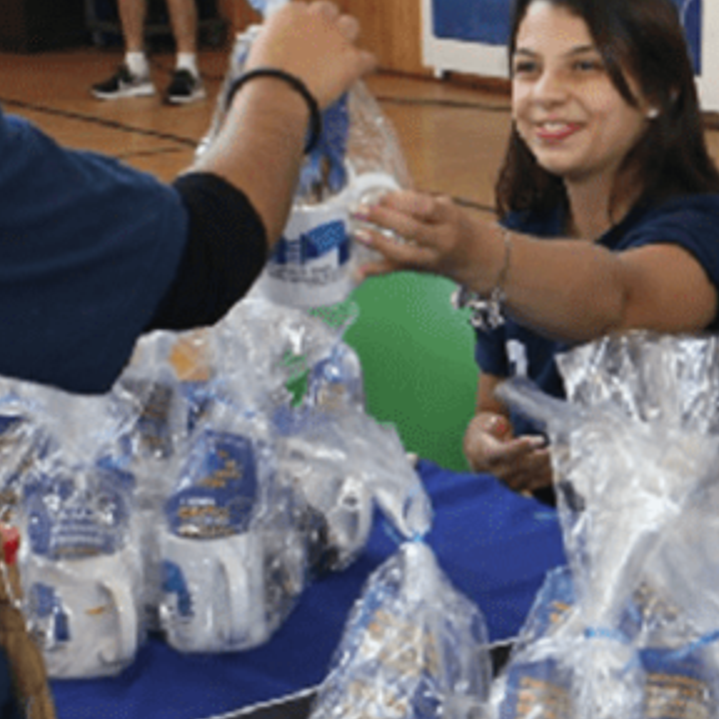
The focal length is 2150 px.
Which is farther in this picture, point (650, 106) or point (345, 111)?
point (650, 106)

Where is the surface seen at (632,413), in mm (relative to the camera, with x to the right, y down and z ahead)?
(226, 44, 1768)

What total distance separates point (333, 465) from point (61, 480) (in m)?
0.29

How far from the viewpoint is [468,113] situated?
8.73 metres

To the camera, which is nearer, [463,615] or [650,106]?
[463,615]

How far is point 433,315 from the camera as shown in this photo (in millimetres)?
3101

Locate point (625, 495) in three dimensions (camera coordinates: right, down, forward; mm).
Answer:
(195, 100, 1566)

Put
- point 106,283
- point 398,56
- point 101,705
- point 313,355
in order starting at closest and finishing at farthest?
1. point 106,283
2. point 101,705
3. point 313,355
4. point 398,56

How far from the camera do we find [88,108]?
9.31 meters

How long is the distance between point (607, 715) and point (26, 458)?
2.83ft

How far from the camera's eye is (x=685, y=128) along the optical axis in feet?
8.58

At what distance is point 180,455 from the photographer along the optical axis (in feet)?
7.01

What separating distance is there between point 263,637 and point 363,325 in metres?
1.17

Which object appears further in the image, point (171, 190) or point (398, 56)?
point (398, 56)

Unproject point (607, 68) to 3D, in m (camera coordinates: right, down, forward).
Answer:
(0.29, -0.34, 2.54)

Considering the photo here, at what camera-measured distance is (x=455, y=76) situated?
31.3 feet

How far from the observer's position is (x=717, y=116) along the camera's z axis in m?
8.19

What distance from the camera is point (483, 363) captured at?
2.88 meters

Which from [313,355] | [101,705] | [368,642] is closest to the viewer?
[368,642]

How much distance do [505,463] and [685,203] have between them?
1.22 ft

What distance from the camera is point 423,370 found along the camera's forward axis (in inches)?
122

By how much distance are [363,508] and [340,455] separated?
0.32ft

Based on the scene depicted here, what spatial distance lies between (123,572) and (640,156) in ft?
3.17
